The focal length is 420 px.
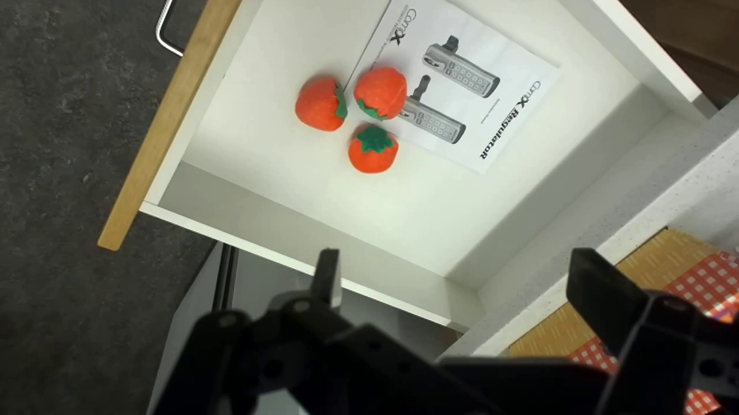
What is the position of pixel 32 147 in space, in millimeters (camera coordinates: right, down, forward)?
(-934, -168, 1170)

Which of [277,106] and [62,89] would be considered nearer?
[277,106]

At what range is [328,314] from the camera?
0.369ft

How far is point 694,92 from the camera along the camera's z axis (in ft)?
1.288

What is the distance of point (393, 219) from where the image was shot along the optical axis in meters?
0.569

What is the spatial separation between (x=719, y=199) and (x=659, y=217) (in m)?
0.058

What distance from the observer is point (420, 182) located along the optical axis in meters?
0.538

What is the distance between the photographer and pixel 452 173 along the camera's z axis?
536mm

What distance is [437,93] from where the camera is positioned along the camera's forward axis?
1.543 feet

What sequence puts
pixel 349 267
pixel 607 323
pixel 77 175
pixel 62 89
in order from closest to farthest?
pixel 607 323
pixel 349 267
pixel 62 89
pixel 77 175

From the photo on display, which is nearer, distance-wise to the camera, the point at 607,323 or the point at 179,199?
the point at 607,323

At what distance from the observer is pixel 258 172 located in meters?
0.503

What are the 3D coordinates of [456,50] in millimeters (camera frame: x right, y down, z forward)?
(90, -166, 444)

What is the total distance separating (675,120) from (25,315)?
6.404 feet

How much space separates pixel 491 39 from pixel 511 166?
0.167m

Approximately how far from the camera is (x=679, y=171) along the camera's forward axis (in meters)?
0.395

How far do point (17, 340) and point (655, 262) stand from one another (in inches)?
79.88
